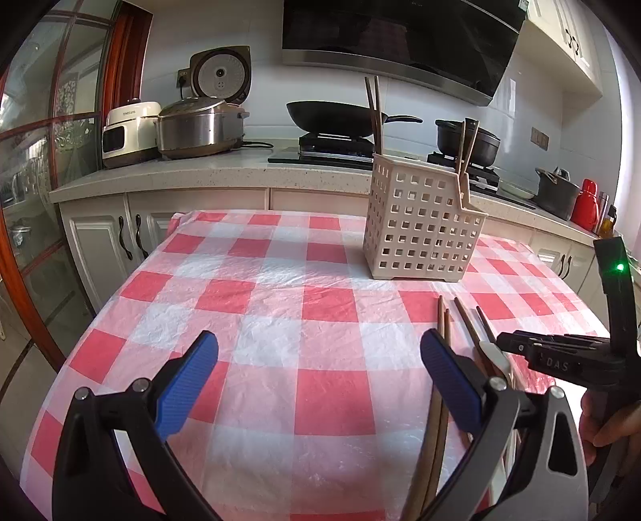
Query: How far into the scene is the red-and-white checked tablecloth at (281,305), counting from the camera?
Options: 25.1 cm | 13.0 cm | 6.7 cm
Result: 25.1 cm
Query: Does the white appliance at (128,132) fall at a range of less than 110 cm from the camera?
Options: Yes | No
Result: Yes
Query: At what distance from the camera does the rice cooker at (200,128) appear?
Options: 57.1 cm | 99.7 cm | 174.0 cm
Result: 57.1 cm
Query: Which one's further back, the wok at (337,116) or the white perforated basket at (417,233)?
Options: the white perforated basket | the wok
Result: the wok
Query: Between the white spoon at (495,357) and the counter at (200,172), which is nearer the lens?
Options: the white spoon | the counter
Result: the white spoon
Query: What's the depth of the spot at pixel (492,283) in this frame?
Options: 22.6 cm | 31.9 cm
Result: 31.9 cm
